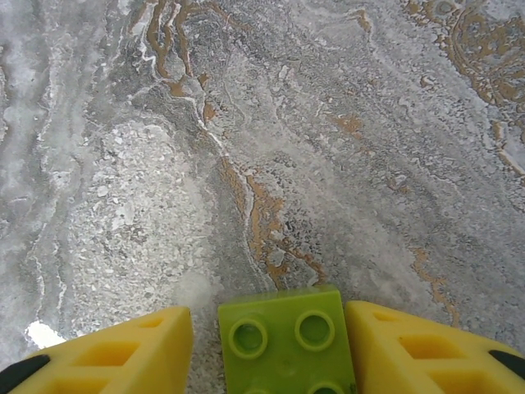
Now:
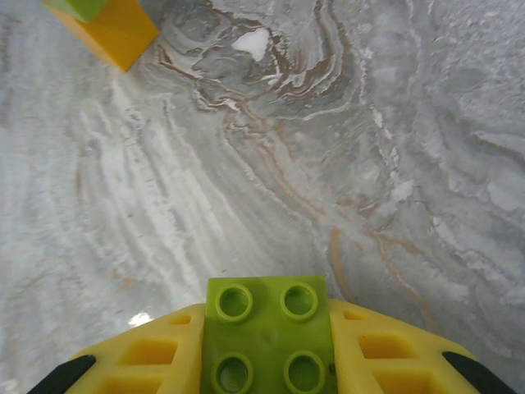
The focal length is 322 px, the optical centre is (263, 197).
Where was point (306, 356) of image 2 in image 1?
on the gripper
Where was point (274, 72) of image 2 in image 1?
out of view
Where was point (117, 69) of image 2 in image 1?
out of view
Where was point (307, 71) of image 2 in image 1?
out of view
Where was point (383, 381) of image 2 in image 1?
on the gripper
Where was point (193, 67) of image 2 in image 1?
out of view
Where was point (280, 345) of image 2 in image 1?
moved
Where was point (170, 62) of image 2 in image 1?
out of view
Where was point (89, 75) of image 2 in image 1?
out of view
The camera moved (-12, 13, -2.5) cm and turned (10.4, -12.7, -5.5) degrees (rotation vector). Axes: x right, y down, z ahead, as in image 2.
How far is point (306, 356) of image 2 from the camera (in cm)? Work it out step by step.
Match in image 1: it moves with the camera, so can't triangulate
Depth ≈ 7.1 cm
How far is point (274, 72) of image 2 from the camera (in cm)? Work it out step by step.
Match in image 1: out of view, so can't triangulate
Depth ≈ 15.0 cm
